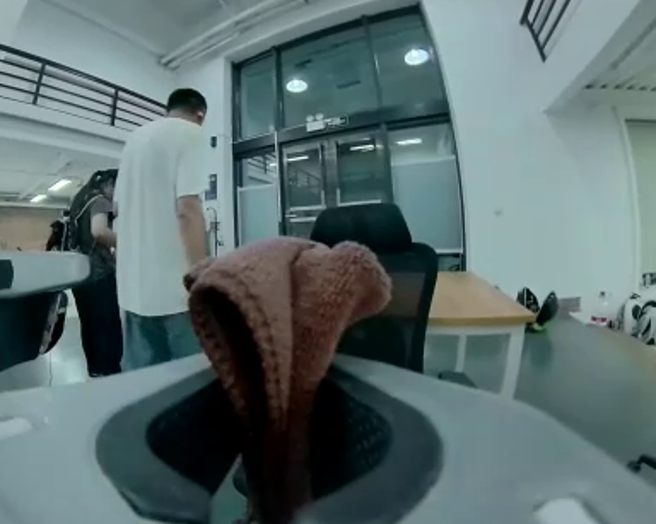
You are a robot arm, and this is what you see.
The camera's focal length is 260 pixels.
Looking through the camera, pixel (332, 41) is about 3.36 m away.
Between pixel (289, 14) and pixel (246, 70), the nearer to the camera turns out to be pixel (289, 14).
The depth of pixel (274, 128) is 3.81 m.
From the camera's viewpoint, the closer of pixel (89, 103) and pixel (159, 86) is pixel (89, 103).
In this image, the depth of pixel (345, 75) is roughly 3.41 m.
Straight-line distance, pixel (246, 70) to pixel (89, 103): 2.85 m.
